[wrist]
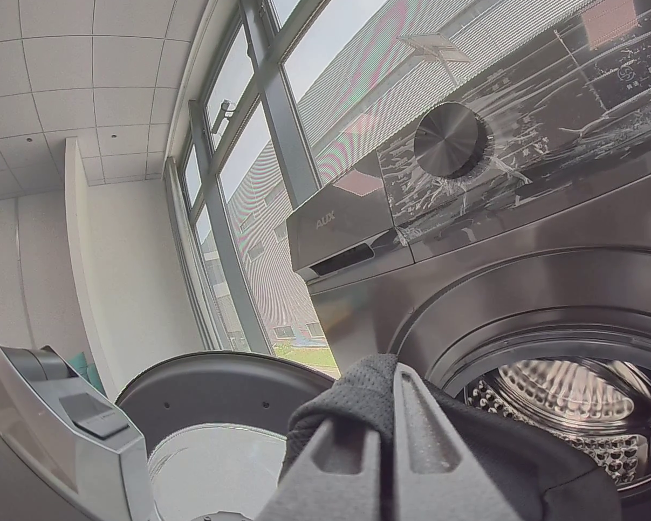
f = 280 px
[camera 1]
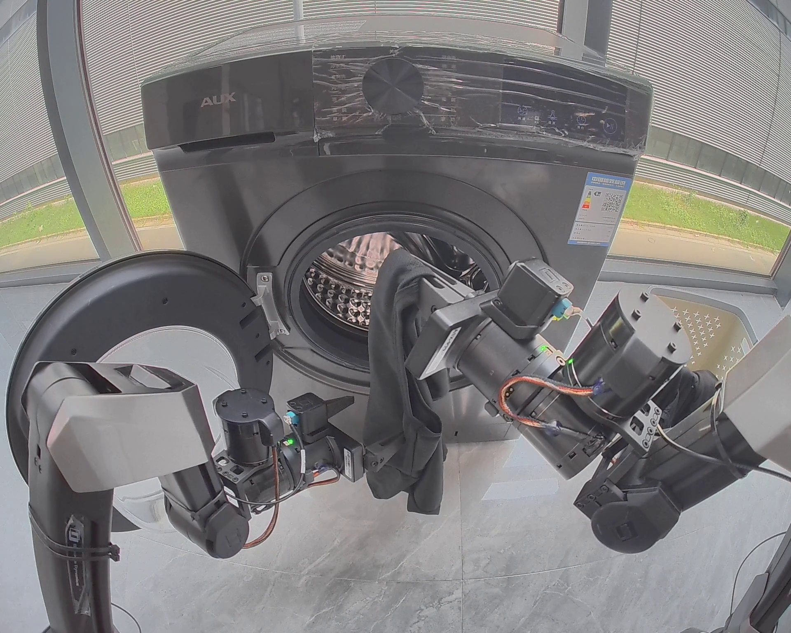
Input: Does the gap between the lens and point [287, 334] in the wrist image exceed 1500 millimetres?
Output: Yep
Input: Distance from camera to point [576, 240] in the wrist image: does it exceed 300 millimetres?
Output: Nope
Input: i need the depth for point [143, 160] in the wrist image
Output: 3331 millimetres
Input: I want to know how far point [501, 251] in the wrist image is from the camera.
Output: 185 millimetres
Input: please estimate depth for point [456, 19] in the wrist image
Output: 638 millimetres
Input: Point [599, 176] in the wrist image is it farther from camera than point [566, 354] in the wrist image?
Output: Nope
